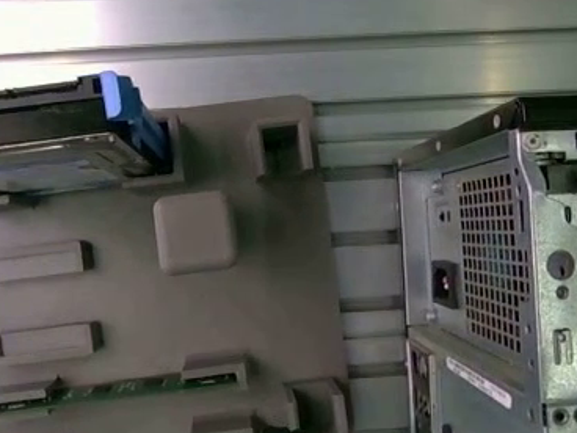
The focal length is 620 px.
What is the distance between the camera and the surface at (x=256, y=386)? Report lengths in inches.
14.3

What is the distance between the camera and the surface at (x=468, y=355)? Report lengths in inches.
11.2

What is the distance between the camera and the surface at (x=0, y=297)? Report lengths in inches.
13.9

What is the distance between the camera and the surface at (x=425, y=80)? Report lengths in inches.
15.1

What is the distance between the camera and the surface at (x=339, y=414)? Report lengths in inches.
13.1

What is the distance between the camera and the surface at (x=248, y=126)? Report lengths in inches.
14.4

